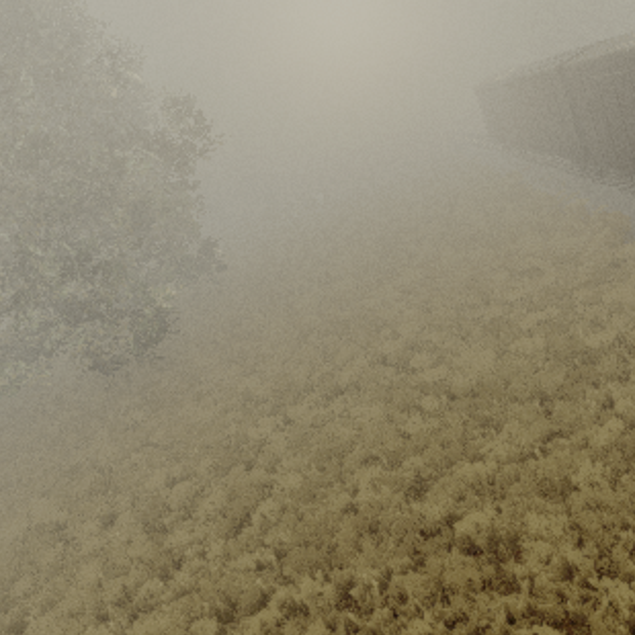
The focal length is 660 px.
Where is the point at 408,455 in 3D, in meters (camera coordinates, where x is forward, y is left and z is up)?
(12.10, -1.75, -2.53)

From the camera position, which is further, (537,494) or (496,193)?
(496,193)

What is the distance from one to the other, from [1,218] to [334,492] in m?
16.1

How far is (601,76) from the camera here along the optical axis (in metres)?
18.5

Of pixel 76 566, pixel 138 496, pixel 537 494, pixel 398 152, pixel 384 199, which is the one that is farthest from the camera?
pixel 398 152

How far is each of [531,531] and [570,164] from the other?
2403 cm

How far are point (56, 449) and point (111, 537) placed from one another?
7959 millimetres

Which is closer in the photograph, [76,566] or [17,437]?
[76,566]

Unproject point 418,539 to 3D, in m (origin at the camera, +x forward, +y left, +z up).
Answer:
(10.13, -1.62, -3.40)

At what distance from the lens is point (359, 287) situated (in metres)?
24.9

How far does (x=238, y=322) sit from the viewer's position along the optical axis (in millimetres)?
27333

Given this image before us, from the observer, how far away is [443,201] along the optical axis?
34677 millimetres

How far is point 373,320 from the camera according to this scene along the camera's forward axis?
20225 mm

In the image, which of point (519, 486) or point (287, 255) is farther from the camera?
point (287, 255)

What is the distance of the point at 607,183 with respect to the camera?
77.8 feet

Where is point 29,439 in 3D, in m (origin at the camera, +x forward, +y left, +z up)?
(23.15, 9.10, -3.89)

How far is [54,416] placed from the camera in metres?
24.2

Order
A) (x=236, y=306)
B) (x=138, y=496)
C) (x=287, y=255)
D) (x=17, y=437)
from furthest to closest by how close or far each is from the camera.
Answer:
(x=287, y=255) > (x=236, y=306) > (x=17, y=437) > (x=138, y=496)

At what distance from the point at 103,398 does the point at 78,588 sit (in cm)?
1228

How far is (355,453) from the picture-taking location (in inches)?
515

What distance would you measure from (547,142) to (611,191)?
19.1ft
